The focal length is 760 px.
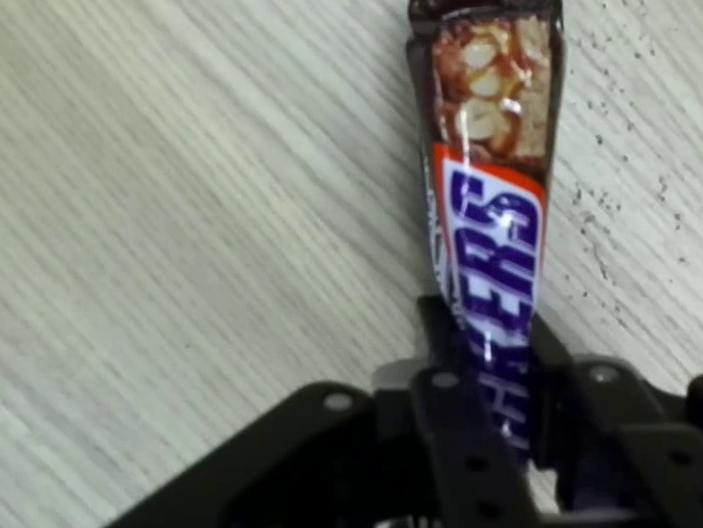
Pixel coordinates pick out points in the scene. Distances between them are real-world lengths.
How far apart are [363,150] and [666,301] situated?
0.267 ft

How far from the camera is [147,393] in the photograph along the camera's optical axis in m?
0.187

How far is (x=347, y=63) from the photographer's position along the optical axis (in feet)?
0.575

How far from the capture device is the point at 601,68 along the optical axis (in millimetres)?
176

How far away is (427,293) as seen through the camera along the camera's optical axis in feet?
0.601

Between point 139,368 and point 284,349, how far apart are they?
0.036 m

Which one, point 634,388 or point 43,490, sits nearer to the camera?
point 634,388

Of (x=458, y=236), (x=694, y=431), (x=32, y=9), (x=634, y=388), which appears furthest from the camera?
(x=32, y=9)

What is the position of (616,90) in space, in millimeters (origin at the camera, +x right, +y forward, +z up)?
(61, 176, 40)

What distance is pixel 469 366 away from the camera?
13.3cm

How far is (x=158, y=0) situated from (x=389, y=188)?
6.9cm

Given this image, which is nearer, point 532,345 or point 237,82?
point 532,345

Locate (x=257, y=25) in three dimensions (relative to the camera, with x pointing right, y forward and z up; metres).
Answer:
(-0.022, 0.174, 0.055)

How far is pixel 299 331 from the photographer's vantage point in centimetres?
18.5

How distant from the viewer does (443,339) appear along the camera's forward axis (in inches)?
5.67

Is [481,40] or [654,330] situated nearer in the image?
[481,40]

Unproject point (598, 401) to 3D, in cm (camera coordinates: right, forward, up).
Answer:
(3.9, 12.0, -2.2)

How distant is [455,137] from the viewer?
14.4cm

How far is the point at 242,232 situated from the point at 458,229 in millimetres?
58

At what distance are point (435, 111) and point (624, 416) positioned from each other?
65 millimetres

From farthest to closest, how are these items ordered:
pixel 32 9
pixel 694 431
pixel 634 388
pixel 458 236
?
pixel 32 9 > pixel 458 236 > pixel 634 388 > pixel 694 431

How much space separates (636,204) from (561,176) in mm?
19

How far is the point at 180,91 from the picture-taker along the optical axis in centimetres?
17.6
